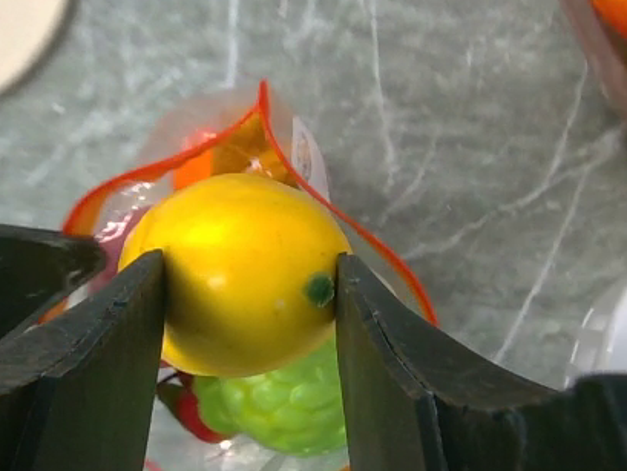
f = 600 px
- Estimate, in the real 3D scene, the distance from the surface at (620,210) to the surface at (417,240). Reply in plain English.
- Looks like 12.8 cm.
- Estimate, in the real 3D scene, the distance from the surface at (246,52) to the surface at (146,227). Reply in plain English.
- Looks like 32.6 cm.
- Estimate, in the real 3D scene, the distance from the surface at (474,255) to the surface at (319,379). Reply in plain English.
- Looks like 20.4 cm.
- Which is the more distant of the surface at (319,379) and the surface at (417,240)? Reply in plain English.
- The surface at (417,240).
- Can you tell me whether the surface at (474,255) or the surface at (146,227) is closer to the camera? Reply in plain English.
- The surface at (146,227) is in front.
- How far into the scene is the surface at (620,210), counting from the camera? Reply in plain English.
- I'd say 39.7 cm.
